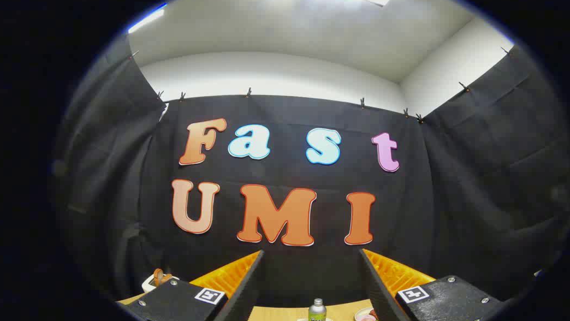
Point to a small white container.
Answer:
(152,283)

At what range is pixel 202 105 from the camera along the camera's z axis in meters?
1.065

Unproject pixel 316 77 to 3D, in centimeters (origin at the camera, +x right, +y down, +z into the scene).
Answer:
(28.7, -99.2, 164.1)

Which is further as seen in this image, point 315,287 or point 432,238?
point 432,238

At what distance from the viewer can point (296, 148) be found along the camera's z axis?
91.1cm

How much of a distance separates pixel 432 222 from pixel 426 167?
0.415 meters

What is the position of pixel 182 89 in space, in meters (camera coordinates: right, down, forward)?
(-1.067, -0.842, 1.466)

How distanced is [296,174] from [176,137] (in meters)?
0.791

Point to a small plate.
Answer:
(364, 317)

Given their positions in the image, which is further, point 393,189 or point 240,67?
point 240,67

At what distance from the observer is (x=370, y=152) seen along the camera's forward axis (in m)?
0.914

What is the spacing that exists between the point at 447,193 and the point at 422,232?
1.059ft

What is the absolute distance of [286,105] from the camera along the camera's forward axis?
3.419 ft

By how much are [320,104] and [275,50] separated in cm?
141.6

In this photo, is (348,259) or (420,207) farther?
(420,207)

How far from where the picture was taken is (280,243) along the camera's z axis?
2.336ft

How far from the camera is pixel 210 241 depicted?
2.355 feet

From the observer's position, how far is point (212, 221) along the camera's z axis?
0.757 m

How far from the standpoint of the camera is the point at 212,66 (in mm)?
1639
